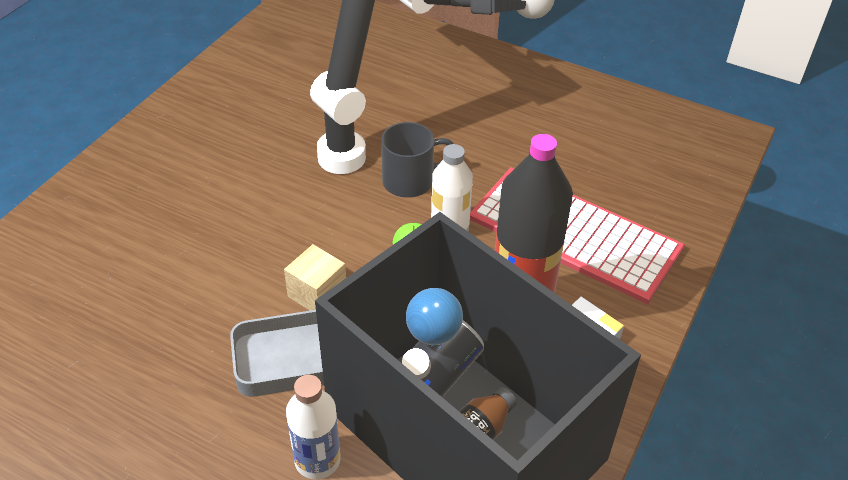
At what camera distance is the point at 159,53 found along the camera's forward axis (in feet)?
9.053

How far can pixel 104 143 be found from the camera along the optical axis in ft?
5.042

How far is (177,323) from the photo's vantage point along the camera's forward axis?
4.211ft

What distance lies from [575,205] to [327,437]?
57.4 cm

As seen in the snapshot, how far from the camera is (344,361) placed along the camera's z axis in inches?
41.86

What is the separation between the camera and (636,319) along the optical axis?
1.301m

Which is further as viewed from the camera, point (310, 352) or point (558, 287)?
point (558, 287)

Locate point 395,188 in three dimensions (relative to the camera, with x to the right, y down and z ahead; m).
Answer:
(-0.045, -0.081, 1.452)

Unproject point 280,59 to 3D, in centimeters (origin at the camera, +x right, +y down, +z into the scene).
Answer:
(-26.4, -33.2, 170.3)

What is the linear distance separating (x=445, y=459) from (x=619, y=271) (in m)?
0.468

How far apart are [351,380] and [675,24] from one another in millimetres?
2192

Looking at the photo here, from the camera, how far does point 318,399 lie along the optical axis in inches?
40.62

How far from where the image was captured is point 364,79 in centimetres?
166.6

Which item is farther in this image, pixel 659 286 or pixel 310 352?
pixel 659 286

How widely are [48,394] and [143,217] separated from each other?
12.88 inches

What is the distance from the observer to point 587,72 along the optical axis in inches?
66.55

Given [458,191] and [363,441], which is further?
[458,191]
